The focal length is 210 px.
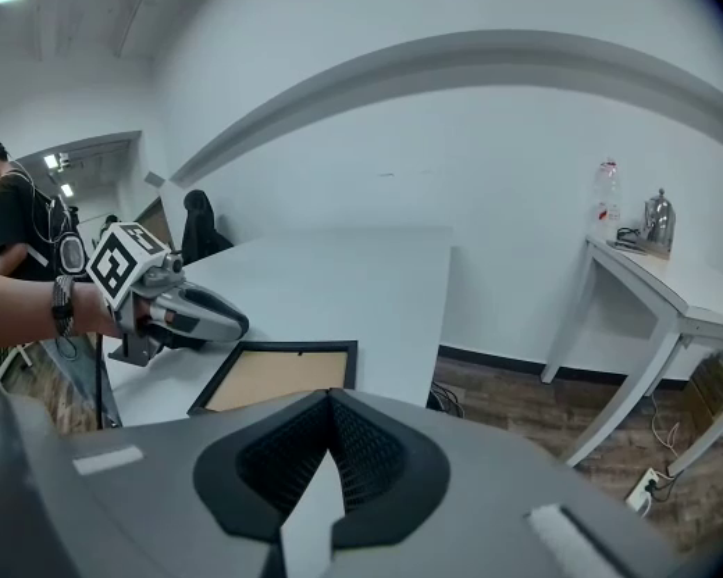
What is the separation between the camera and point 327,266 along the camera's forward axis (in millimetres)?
515

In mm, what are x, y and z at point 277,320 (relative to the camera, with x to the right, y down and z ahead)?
(-130, 49, 308)

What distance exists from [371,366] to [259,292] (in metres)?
0.30

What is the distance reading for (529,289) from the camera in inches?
32.15

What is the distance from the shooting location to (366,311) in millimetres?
313

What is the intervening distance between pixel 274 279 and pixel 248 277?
0.10m

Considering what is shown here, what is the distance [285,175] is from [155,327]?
1.15 metres

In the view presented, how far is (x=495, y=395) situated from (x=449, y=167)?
1.05 m

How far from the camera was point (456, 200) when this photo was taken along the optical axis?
2.636 feet

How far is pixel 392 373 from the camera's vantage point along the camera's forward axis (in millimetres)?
203

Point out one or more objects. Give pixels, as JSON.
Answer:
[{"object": "side table", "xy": [668, 284]}]

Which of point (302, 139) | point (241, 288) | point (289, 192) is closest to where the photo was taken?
point (241, 288)

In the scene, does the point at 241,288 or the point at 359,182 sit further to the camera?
the point at 359,182

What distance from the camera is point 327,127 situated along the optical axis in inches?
33.86

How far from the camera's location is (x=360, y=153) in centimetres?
86.6

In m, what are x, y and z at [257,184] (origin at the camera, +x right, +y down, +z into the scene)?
(-0.660, -0.692, 1.180)

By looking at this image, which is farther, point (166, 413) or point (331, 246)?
point (331, 246)

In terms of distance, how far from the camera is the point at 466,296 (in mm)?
961
